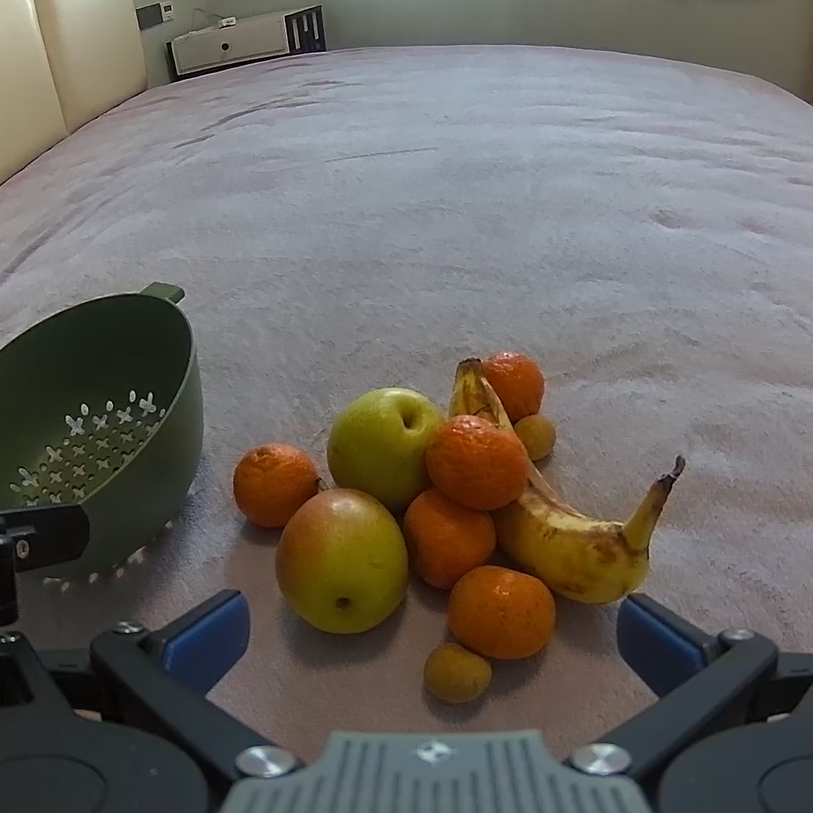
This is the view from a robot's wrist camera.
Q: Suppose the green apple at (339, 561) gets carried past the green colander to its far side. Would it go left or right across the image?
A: left
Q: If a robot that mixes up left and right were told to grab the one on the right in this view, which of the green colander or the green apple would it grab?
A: the green colander
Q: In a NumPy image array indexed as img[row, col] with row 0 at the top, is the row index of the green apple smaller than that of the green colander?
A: no
